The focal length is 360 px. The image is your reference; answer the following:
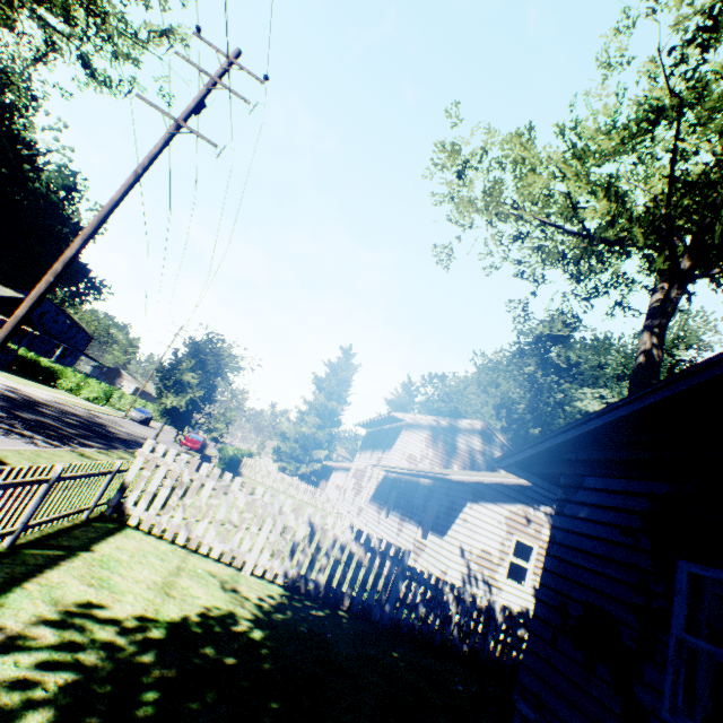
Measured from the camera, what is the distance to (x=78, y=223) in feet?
243

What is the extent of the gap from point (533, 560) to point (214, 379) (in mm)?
15709

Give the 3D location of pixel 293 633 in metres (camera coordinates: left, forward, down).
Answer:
(1.29, 6.83, 5.13)

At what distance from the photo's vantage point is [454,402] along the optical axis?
130 feet

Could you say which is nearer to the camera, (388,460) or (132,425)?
(388,460)

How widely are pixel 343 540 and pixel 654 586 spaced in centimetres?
677

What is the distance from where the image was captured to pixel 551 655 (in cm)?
521

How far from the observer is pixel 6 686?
3.32 meters

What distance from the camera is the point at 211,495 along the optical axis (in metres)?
17.0

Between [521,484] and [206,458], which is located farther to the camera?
[206,458]

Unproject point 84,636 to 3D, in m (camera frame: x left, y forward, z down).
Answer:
(3.35, 4.37, 3.32)

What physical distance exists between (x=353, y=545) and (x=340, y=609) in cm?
158

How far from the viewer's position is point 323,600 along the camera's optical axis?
30.8 ft

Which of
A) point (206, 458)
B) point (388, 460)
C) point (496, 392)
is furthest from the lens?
point (496, 392)

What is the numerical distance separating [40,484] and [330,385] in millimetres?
47164

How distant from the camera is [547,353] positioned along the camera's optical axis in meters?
46.8

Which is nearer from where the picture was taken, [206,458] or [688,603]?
[688,603]

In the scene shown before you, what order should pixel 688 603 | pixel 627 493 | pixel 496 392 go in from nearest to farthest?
pixel 688 603 < pixel 627 493 < pixel 496 392

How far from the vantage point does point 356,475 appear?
2930 cm

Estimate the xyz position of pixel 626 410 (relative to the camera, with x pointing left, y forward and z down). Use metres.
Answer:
(-3.87, 5.29, 0.72)

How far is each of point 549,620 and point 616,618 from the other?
1128 mm

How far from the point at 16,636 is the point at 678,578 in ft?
24.5

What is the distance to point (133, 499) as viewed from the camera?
856 cm
